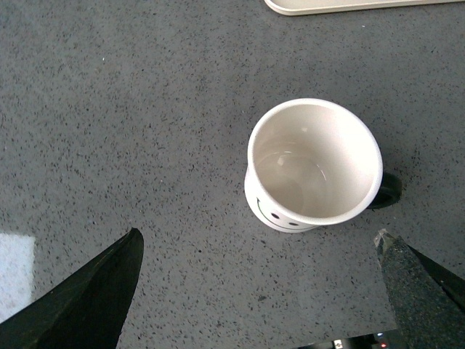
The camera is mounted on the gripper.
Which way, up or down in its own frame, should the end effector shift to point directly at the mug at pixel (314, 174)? down
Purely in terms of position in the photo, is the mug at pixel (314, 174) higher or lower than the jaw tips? Higher
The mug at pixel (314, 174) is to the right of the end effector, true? Yes
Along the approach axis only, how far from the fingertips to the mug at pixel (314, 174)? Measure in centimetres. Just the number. 16.6
